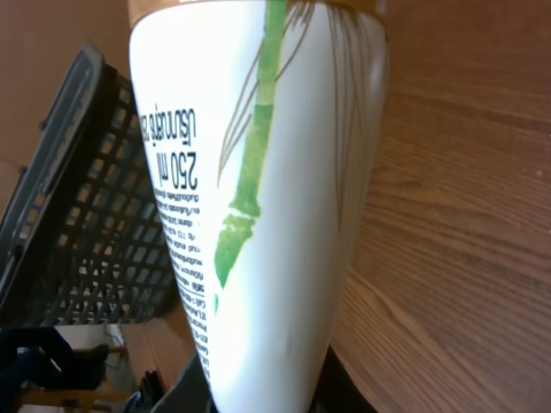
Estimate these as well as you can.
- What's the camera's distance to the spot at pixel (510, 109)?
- Approx. 14.1 in.
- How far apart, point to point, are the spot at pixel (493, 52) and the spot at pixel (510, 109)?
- Approx. 2.9 in.
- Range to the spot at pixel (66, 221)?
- Approx. 18.6 in.
